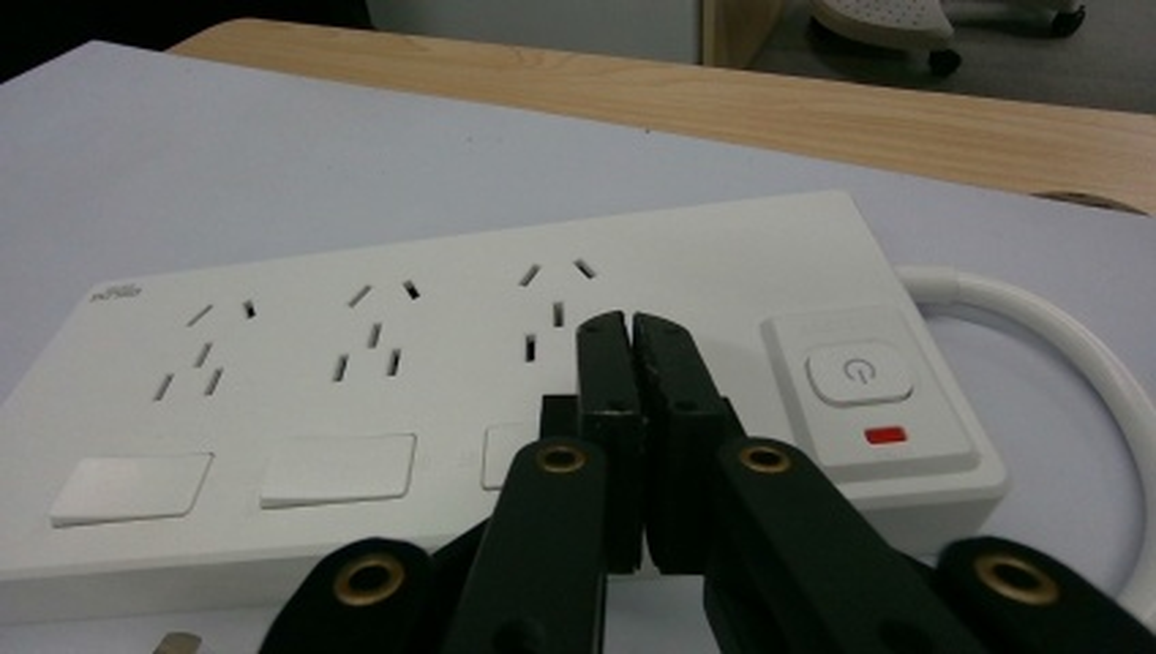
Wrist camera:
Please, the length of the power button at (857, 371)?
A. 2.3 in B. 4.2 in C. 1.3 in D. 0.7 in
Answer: D
